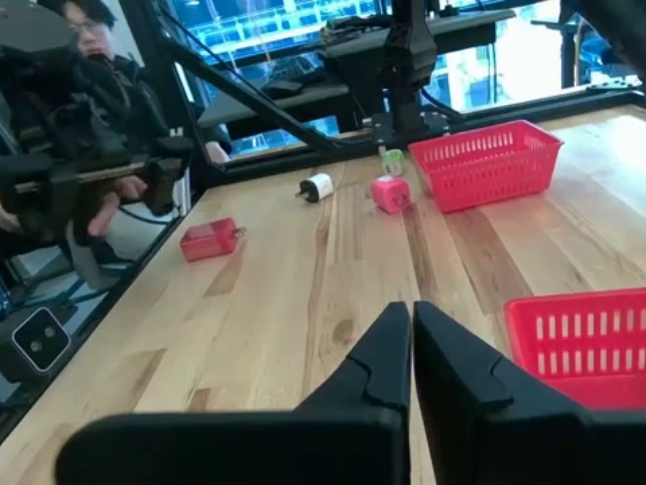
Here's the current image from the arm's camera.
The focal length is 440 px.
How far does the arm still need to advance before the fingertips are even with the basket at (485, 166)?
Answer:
The basket at (485, 166): 0.369 m.
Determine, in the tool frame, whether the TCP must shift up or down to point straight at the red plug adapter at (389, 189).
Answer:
It's down.
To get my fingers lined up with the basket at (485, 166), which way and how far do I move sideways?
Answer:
Looks like 0.104 m right.
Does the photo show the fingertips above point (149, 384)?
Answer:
Yes.
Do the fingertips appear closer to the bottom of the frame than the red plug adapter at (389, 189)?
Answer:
Yes.
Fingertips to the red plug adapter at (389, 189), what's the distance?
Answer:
I estimate 0.408 m.
